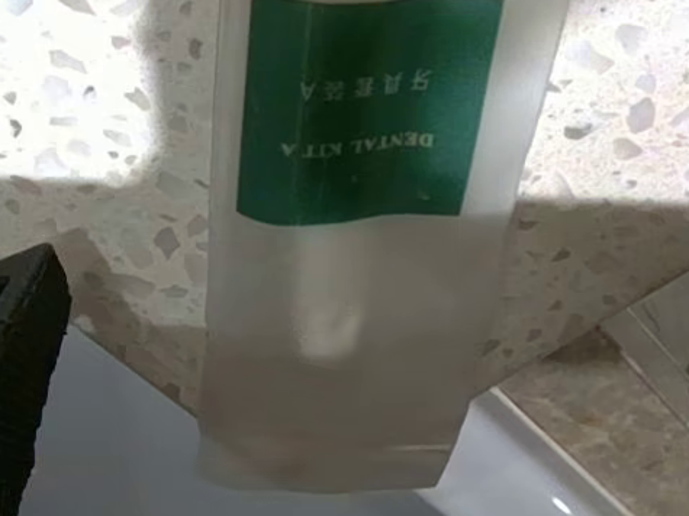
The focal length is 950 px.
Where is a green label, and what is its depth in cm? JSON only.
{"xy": [364, 71], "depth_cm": 10.9}
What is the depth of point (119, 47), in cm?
11.2
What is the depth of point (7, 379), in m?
0.11
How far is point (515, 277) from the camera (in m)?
0.13
